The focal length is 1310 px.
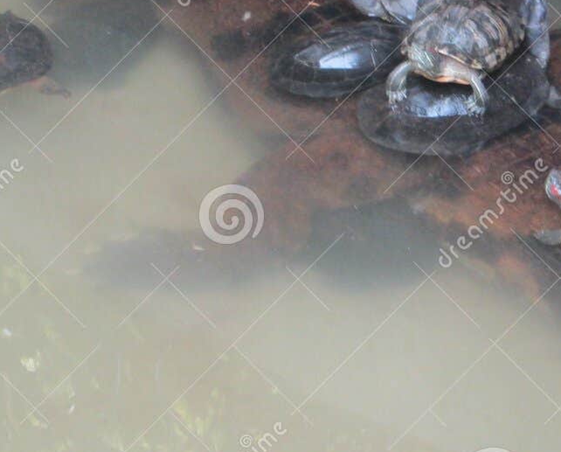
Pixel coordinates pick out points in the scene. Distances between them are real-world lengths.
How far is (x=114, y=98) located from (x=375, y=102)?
3.65 feet

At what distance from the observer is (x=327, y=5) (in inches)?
215

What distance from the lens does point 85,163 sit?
5226mm

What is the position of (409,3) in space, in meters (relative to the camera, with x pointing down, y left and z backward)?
(-0.90, -0.52, -5.25)

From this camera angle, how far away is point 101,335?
4.72 m

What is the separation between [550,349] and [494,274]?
34 centimetres

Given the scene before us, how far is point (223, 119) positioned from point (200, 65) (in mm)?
316

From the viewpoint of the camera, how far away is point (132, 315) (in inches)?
187

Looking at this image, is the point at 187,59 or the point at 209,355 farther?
the point at 187,59

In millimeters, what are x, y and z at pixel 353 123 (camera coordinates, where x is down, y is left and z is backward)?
(-394, -281, -5044)

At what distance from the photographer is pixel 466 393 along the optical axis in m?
4.42

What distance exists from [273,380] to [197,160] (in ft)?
3.46

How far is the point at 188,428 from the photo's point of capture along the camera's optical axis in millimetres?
4456

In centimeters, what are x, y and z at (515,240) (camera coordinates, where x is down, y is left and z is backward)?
(5, -83, -462)

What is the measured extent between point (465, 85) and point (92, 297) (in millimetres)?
1602

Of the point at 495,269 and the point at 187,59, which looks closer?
the point at 495,269

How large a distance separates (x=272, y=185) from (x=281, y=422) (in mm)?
909

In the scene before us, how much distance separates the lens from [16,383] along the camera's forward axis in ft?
15.2

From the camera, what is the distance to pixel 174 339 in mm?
4658

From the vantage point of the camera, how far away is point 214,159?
5169mm
